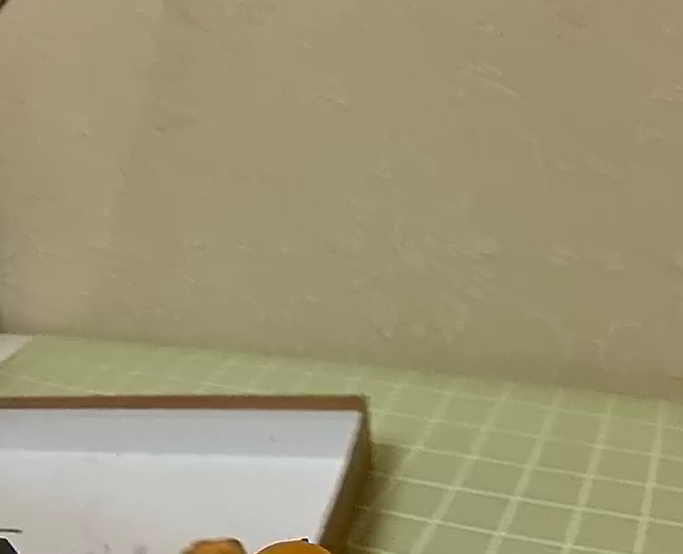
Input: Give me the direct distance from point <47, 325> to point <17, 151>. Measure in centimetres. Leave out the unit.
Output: 19.7
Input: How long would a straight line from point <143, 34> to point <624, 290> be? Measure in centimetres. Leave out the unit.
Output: 44.3
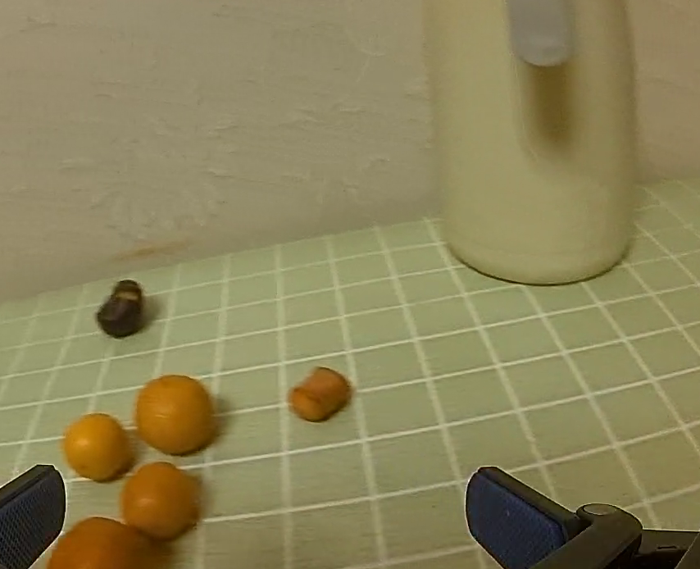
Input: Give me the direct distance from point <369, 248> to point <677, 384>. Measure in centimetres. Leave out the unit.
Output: 23.5
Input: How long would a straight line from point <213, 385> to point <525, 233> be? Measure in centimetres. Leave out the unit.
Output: 20.1
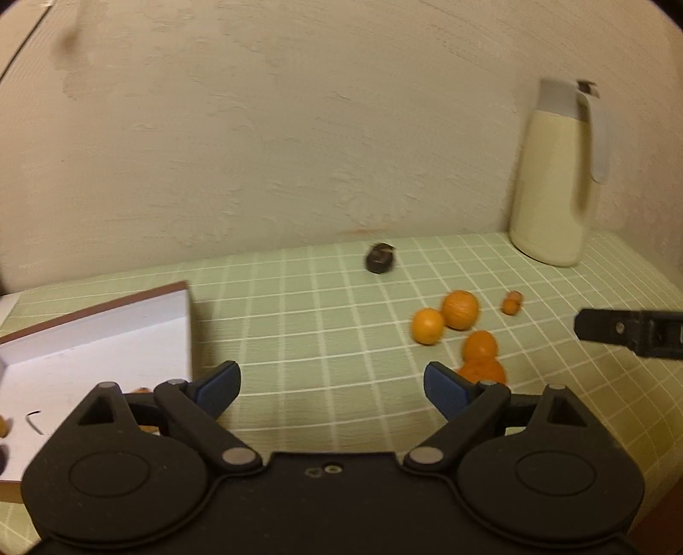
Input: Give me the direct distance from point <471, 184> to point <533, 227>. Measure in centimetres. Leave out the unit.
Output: 12.2
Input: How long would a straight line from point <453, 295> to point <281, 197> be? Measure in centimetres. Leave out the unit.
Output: 26.9
